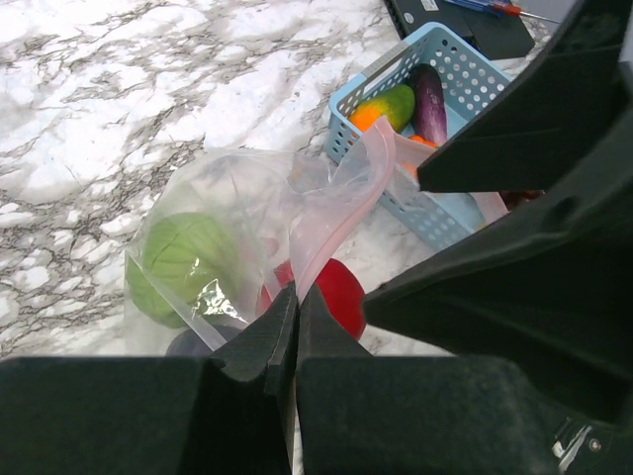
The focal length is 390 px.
1. What distance separates pixel (570,274) from the camera in cm?
9.5 cm
2. Checking: how far is pixel (604,82) from my camera right now in cm?
14.7 cm
3. please estimate depth for pixel (574,112)
Measure in cm.
15.6 cm
4. Which is further off, pixel (55,321) or pixel (204,108)?
pixel (204,108)
5. Tell me if pixel (79,226) is beyond 83 cm from the camera. Reply YES or NO.
NO
